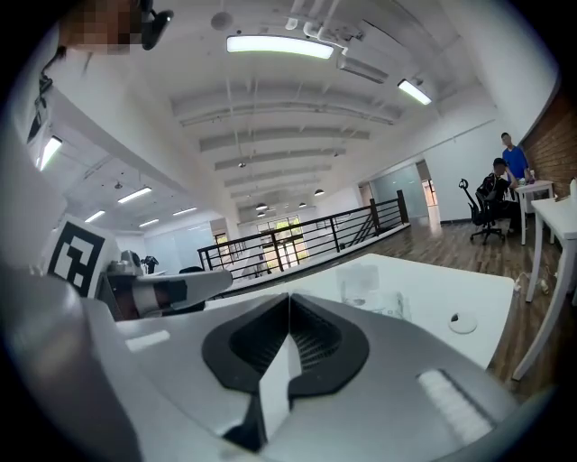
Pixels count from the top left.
Compute the depth of point [389, 263] in camera coordinates. Use m.
Answer: 0.47 metres.
What's the distance from my viewpoint to point [255, 284] in m?
Answer: 2.55 metres.
Find the depth of point [398, 118]. Use m.
Answer: 2.78 metres.
In this image, is point [360, 134] over 3 metres away from the camera?
Answer: Yes.
What's the depth to point [353, 302] in m?
Answer: 0.22 metres.
Distance from point [353, 302] to point [389, 263] in m?
Answer: 0.37 metres.
Say the depth of point [347, 124]. Use m.
Answer: 3.39 metres.
